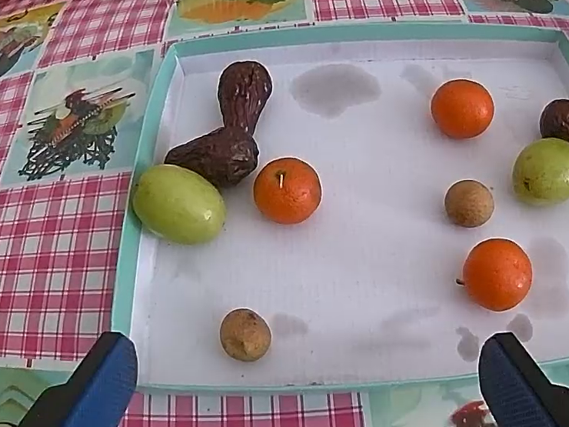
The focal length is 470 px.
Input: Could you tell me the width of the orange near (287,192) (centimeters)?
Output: 3.6 centimeters
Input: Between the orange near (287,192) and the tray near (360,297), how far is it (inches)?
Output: 2.6 inches
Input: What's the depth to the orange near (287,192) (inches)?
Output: 9.5 inches
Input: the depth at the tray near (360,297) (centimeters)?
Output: 23.9 centimeters
